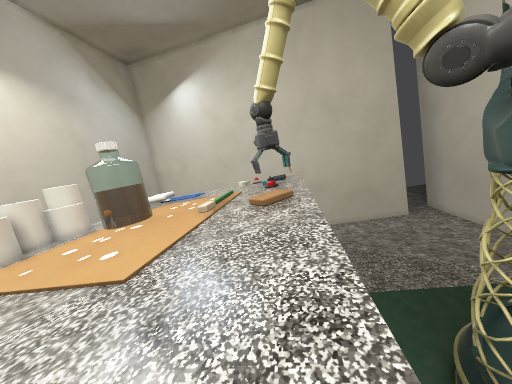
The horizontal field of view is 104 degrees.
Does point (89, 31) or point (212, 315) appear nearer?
point (212, 315)

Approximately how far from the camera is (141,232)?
630 mm

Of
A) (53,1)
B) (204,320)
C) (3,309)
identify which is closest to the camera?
(204,320)

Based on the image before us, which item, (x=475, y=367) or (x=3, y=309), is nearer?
(x=3, y=309)

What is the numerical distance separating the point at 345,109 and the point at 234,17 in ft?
4.786

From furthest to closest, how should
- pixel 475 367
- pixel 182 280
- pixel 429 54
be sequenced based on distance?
pixel 475 367 → pixel 429 54 → pixel 182 280

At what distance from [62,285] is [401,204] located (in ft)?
8.741

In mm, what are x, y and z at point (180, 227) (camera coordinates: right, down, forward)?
(-224, 105, 590)

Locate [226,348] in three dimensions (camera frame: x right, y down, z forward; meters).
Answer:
(-0.025, 0.134, 0.171)

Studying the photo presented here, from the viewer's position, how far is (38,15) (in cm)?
155.2

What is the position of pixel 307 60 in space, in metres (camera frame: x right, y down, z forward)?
(0.539, -1.375, 2.084)

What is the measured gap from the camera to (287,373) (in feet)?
0.464

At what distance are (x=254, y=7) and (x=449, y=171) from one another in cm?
244.9

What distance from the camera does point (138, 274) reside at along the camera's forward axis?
351 mm

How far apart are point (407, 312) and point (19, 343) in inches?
53.57

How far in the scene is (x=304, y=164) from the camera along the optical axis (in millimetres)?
2276

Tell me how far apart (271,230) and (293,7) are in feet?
2.220

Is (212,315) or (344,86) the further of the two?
(344,86)

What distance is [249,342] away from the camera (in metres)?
0.172

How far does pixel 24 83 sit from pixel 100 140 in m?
0.585

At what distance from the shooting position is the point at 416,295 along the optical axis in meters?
1.092

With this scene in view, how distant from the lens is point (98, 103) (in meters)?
1.947

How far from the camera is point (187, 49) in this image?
2262mm
